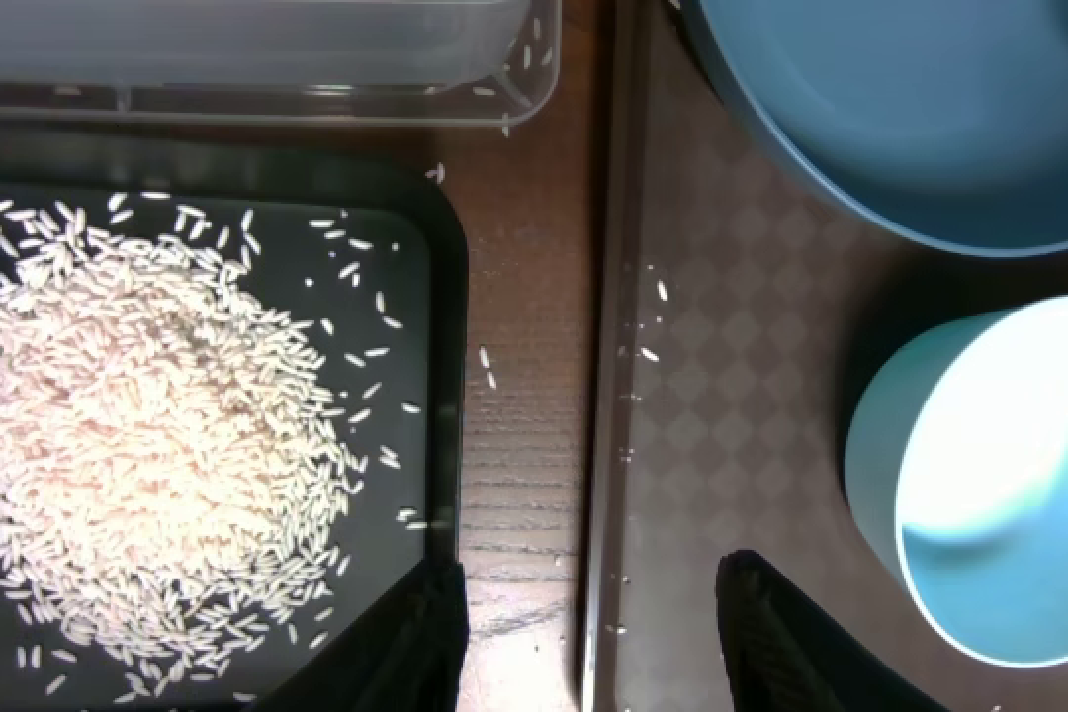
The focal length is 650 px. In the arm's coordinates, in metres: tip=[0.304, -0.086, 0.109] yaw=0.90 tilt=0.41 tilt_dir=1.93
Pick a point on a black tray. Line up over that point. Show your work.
Black tray: pixel (34, 167)
Spot straight below the gripper: (501, 421)
Error right in the picture ~ -0.127 m
Error up in the picture ~ 0.074 m
Picture right, in the arm's axes = (cos(yaw), sin(yaw)) = (cos(0.90), sin(0.90)) = (0.622, 0.783)
Picture up, in the arm's axes = (-sin(yaw), cos(yaw)) = (-0.783, 0.622)
Move = error right * picture right + error up * picture up = -0.127 * (0.622, 0.783) + 0.074 * (-0.783, 0.622) = (-0.137, -0.053) m
Goal = tip + move = (0.304, -0.086) + (-0.137, -0.053) = (0.167, -0.139) m
Length of the move = sqrt((-0.137)**2 + (-0.053)**2) = 0.147 m
Lined up before the move (within 0.02 m)? 0.147 >= 0.02, so no
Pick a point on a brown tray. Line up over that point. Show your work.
Brown tray: pixel (807, 293)
Spot straight below the gripper: (501, 421)
Error right in the picture ~ 0.107 m
Error up in the picture ~ 0.043 m
Picture right, in the arm's axes = (cos(yaw), sin(yaw)) = (cos(0.90), sin(0.90)) = (0.622, 0.783)
Picture up, in the arm's axes = (-sin(yaw), cos(yaw)) = (-0.783, 0.622)
Move = error right * picture right + error up * picture up = 0.107 * (0.622, 0.783) + 0.043 * (-0.783, 0.622) = (0.033, 0.111) m
Goal = tip + move = (0.304, -0.086) + (0.033, 0.111) = (0.337, 0.025) m
Length of the move = sqrt(0.033**2 + 0.111**2) = 0.116 m
Lined up before the move (within 0.02 m)? 0.116 >= 0.02, so no
